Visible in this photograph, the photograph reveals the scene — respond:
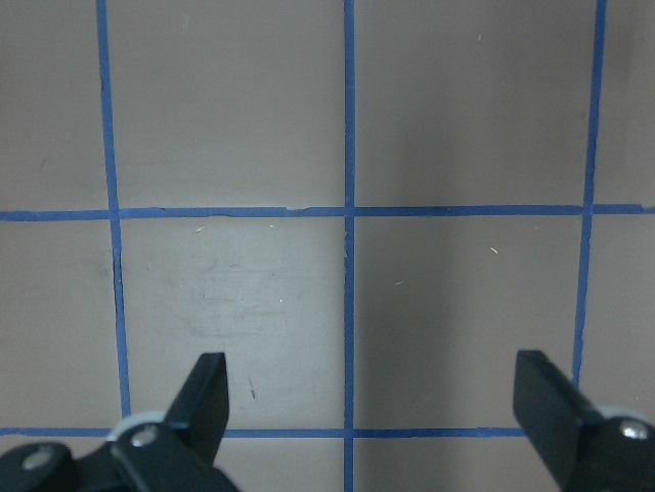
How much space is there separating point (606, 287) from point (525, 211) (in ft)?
0.38

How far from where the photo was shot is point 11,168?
0.48m

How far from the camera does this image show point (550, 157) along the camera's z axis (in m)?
0.48

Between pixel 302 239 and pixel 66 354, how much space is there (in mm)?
276

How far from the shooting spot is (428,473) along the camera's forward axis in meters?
0.50

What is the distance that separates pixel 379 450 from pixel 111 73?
0.47 m

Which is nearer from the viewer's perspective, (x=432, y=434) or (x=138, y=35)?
(x=138, y=35)

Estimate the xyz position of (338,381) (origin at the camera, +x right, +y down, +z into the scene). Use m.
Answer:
(0.008, 0.140, 0.497)

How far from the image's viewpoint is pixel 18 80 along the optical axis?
474 millimetres

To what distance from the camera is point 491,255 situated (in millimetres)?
485

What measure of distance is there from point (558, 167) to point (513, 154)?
4.8cm

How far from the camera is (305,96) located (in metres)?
0.47

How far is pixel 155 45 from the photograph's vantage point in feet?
1.54

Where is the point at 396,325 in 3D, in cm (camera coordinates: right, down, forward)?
(6.9, 8.0, 49.1)

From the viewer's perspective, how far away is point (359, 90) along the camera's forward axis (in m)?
0.47

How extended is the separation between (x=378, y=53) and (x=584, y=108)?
213 mm

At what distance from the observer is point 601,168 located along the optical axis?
1.567 ft

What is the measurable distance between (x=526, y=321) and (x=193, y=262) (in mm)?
348

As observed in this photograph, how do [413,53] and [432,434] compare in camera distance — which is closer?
[413,53]

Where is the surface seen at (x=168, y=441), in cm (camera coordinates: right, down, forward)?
(-3.2, 3.8, 9.4)
